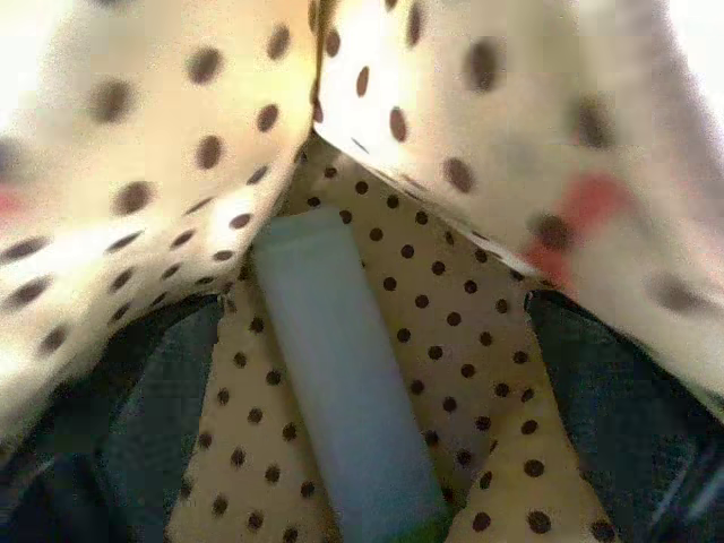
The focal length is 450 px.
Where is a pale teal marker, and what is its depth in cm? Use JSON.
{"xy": [339, 395], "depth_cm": 10.2}
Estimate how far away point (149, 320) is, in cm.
7.6
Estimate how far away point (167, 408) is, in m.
0.07
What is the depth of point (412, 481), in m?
0.10
